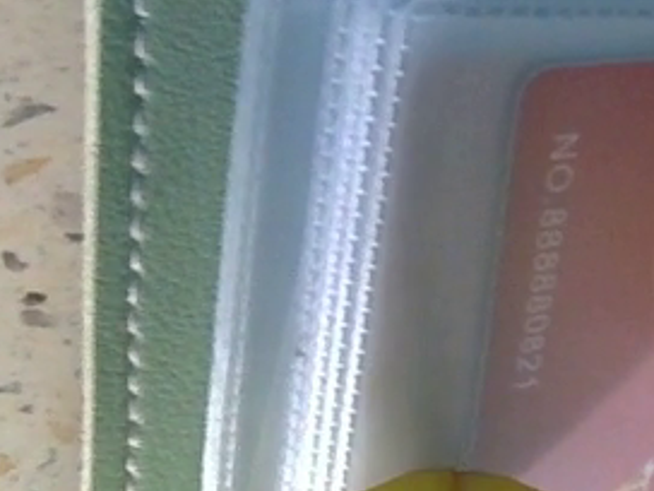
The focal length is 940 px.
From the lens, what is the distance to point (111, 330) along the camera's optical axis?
3.22 inches

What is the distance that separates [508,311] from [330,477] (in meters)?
0.023

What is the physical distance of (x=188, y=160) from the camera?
0.254ft

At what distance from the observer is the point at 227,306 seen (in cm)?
8.4

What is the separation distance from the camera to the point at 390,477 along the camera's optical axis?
3.65 inches

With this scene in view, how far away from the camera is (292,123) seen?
3.04 inches

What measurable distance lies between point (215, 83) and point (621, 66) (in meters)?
0.036

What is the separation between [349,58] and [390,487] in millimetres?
39

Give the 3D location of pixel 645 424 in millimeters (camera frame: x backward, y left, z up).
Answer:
(-104, -36, -20)

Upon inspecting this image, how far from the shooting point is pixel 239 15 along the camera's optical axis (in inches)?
2.90

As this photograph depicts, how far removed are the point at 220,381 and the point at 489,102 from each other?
0.035m

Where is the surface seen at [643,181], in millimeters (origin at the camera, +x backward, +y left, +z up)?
(-87, -31, 6)

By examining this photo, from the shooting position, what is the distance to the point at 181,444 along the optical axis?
0.291 feet

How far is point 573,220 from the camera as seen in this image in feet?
0.282

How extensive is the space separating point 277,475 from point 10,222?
0.034m

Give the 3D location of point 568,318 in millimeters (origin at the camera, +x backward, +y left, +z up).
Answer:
(-91, -24, -7)

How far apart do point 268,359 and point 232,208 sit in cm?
1.5

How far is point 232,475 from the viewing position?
9.1 centimetres
